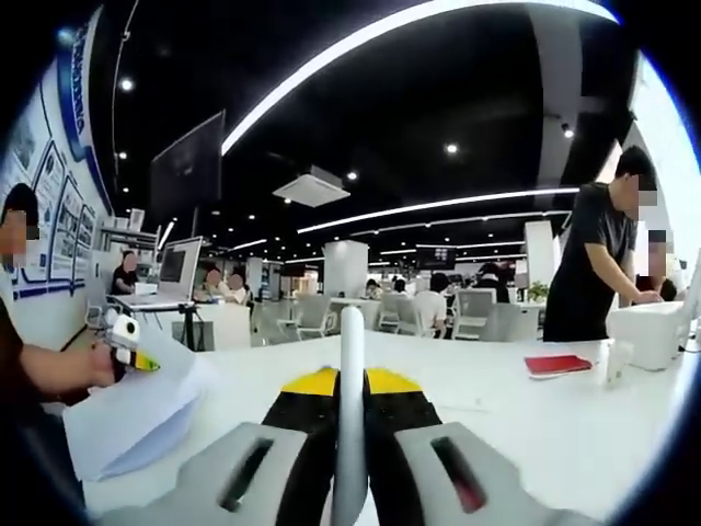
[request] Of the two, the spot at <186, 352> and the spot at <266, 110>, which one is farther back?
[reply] The spot at <266, 110>
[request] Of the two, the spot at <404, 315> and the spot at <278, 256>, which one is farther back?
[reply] The spot at <278, 256>
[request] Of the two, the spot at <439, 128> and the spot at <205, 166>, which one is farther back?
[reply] The spot at <439, 128>
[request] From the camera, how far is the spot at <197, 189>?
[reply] 2.2 ft
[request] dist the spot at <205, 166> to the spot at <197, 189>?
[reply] 0.3 ft
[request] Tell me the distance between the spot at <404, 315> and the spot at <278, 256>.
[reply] 12.2 ft
